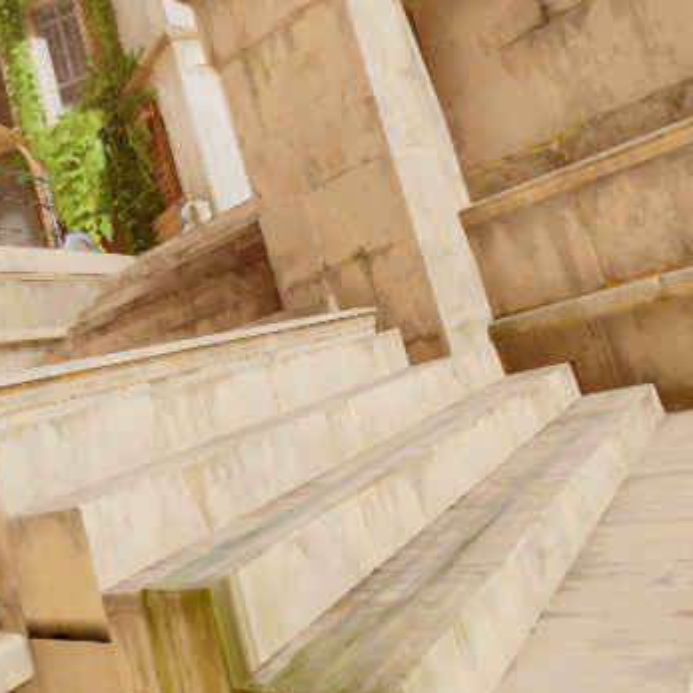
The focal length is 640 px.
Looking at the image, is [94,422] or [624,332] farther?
[624,332]

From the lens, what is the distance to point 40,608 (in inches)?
64.1

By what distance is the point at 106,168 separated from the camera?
13988 millimetres

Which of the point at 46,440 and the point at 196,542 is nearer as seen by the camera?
the point at 196,542

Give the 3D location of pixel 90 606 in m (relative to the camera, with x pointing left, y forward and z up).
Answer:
(0.58, 1.50, -0.58)

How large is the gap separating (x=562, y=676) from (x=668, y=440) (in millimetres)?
1703

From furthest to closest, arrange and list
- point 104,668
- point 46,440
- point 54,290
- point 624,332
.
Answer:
point 54,290 > point 624,332 > point 46,440 > point 104,668

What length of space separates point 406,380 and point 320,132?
5.42 ft

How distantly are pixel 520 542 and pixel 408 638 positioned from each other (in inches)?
17.6

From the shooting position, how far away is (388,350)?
333 centimetres

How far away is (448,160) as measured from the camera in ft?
12.1

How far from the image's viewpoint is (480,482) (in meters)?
2.24

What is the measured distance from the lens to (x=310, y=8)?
3.46 meters

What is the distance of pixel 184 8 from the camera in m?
12.0

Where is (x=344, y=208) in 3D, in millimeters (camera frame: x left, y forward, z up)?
(10, 3544, 790)

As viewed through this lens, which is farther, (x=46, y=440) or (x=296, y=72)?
(x=296, y=72)

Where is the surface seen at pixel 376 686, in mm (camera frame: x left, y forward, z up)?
(-50, 1129, -560)

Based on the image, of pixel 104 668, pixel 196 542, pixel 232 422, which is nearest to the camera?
pixel 104 668

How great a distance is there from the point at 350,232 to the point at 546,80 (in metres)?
1.38

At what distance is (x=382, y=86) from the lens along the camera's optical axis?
131 inches

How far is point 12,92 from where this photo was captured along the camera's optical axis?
14.6 metres

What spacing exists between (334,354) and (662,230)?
5.60ft

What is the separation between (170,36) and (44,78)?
5.00 m
